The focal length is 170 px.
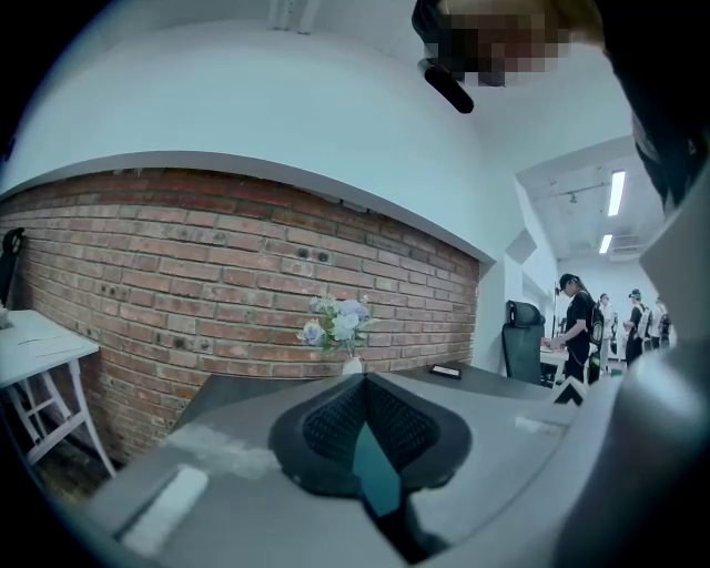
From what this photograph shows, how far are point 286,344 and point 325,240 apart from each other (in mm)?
386

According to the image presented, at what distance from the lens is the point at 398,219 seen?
663 mm

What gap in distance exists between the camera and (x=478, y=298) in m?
1.00

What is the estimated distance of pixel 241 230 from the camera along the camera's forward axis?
0.46 metres

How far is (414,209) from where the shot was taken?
0.59 metres

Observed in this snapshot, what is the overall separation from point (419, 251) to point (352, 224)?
36.3 cm

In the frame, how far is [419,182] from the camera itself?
2.015ft

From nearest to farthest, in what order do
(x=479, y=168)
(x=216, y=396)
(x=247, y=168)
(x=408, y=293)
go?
(x=216, y=396) → (x=247, y=168) → (x=408, y=293) → (x=479, y=168)

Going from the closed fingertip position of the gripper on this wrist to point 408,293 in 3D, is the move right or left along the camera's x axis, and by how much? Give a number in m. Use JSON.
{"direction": "right", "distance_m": 0.219}

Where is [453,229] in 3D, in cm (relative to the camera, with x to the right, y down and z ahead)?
(44.1, -27.2, 69.6)

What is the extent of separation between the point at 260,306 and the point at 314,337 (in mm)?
238

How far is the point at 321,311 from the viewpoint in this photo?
0.48m

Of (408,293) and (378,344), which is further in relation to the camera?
(408,293)

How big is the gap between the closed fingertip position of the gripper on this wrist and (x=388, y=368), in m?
0.65

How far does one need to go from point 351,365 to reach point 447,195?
84.5cm

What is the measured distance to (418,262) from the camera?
30.38 inches

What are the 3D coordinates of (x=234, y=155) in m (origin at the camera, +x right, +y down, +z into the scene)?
(-0.356, -0.379, 0.340)

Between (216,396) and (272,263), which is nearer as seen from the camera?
(216,396)

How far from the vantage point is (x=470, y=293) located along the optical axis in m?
0.97

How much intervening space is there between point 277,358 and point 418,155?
1.01 metres

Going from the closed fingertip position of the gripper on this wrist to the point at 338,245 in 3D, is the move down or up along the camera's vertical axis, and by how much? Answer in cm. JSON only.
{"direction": "up", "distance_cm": 20.7}

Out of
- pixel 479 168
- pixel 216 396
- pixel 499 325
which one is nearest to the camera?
pixel 216 396

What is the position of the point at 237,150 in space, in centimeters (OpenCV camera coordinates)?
(-34.7, -39.6, 33.8)

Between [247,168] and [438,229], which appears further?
[438,229]

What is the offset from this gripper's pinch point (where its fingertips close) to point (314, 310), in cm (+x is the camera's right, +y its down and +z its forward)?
(-15.8, 2.5, 44.4)

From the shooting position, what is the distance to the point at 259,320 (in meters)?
0.48

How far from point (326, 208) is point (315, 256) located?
0.642 feet
